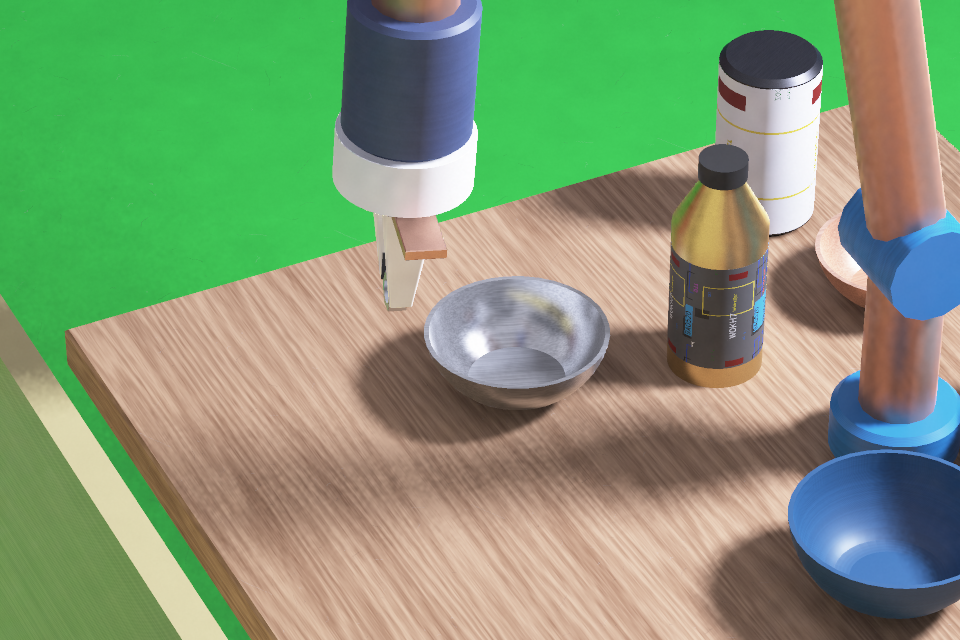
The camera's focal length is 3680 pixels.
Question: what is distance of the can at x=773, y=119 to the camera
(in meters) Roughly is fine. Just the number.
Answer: 2.3

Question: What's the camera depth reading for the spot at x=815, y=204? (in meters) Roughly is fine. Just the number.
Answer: 2.4

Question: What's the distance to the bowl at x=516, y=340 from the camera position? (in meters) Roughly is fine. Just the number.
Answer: 2.3

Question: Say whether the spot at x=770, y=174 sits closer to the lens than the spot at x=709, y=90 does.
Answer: Yes.

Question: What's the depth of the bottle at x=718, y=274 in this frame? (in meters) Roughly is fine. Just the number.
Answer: 2.2

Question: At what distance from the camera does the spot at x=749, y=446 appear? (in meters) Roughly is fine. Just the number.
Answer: 2.2

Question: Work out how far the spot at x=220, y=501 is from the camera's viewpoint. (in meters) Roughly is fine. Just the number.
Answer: 2.2

